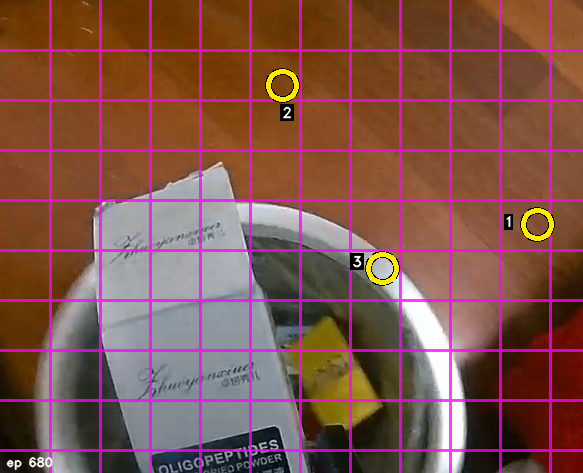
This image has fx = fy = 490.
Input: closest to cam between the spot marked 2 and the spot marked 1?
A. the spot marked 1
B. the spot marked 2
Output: A.
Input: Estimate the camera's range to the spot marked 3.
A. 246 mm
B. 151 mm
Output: A.
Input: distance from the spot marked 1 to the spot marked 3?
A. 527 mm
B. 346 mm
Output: B.
